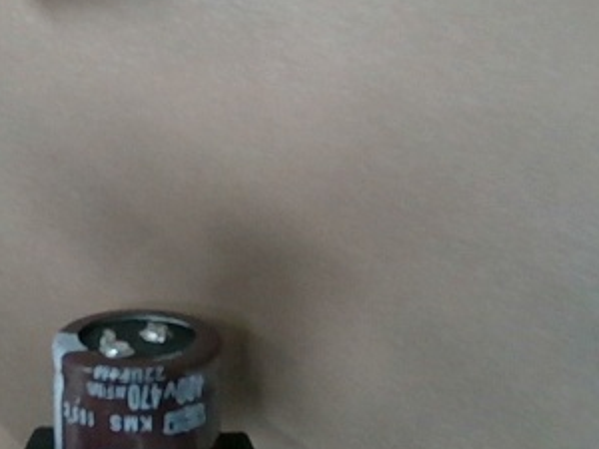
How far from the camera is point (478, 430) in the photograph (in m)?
0.163

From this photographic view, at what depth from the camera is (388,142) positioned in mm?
152

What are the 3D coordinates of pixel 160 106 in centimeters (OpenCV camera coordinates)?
(-2.8, -2.3, 15.2)

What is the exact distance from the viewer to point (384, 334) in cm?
16.0

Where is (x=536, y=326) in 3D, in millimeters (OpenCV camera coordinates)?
(45, 20, 158)

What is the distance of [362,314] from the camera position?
159 mm

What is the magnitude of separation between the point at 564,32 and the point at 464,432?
0.080 metres

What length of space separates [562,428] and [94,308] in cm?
9.8

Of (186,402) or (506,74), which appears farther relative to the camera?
(506,74)

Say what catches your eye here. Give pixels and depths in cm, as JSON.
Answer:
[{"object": "electrolytic capacitor", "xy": [132, 422], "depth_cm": 12.2}]

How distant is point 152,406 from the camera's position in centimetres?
12.3

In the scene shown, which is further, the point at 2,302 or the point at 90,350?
the point at 2,302

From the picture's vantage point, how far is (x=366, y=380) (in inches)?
6.39

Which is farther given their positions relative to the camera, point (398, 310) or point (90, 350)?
point (398, 310)

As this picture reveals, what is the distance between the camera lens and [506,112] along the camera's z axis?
0.150 metres

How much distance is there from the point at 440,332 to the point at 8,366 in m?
0.092

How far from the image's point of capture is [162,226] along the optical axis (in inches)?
6.18
